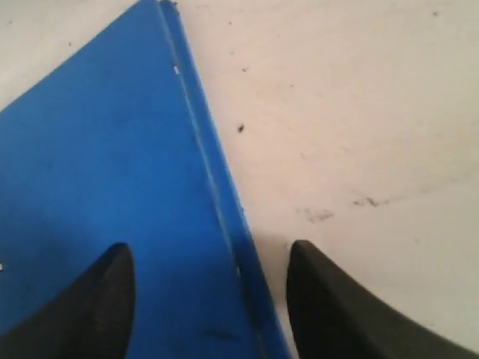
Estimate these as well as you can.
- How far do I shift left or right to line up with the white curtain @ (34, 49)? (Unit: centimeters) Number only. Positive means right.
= white curtain not found
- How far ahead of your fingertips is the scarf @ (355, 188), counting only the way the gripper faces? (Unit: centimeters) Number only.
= scarf not visible
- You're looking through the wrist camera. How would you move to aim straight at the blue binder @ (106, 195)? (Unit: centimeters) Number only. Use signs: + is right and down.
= [-4, 0]
